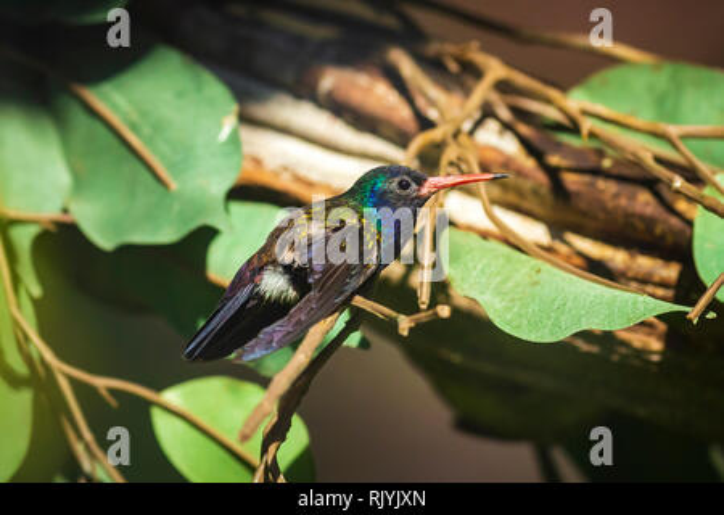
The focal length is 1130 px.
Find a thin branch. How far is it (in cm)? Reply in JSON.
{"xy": [132, 390], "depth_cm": 34.3}
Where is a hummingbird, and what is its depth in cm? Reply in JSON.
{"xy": [306, 279], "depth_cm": 26.6}
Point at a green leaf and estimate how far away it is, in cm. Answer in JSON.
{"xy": [539, 293], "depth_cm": 29.9}
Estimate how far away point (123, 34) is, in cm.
39.4
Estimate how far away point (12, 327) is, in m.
0.350
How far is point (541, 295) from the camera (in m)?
0.298
